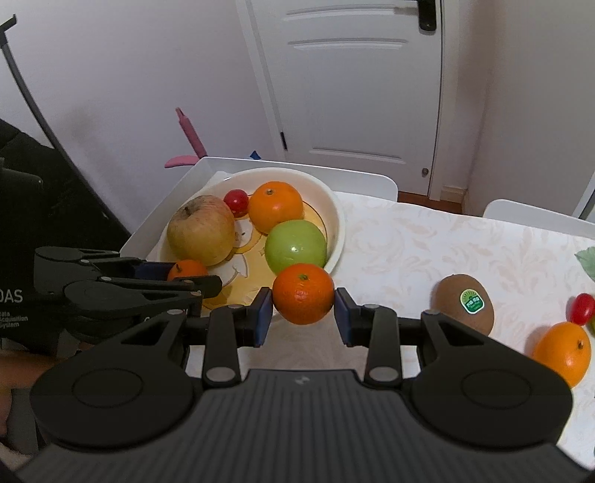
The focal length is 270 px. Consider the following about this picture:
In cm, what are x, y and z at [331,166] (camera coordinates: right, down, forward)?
(16.2, -32.8, 143.1)

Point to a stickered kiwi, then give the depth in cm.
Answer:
(464, 304), 17.9 cm

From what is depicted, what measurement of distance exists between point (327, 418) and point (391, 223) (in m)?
0.263

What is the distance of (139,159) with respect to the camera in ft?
2.388

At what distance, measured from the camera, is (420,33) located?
752 mm

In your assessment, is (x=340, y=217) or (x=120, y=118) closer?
(x=340, y=217)

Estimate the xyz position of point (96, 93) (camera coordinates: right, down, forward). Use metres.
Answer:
(-0.547, -0.360, 0.524)

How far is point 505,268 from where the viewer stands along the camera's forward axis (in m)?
0.223

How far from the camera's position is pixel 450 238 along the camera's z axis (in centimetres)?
26.0

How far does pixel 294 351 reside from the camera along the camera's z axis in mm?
217

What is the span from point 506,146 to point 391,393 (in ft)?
2.749

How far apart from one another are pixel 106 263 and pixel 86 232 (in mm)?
455

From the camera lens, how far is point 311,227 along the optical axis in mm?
237

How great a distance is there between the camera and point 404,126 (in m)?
1.083

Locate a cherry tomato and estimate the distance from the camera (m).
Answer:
(236, 200), 0.313 m

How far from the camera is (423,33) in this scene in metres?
0.748

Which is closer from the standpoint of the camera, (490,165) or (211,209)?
(211,209)

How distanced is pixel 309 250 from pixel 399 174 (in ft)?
3.951

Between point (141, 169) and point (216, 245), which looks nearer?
point (216, 245)
